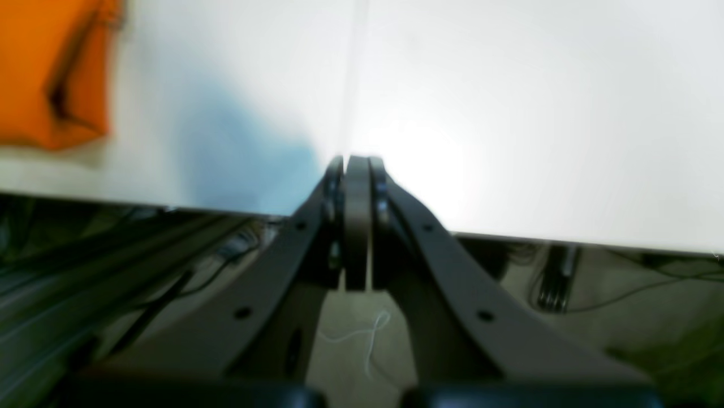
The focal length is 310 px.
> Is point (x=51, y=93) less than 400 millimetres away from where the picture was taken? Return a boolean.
True
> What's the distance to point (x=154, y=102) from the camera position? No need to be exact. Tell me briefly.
The camera is 189 millimetres from point (x=154, y=102).
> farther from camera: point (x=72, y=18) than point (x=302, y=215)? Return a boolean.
True
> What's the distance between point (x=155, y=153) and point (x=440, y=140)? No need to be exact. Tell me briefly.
I get 182 millimetres.
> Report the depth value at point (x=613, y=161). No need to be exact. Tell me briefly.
Maybe 214 millimetres.
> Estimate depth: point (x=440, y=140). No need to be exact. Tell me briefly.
Close to 204 millimetres.
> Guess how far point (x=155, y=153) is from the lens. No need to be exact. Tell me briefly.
It's 194 millimetres away.
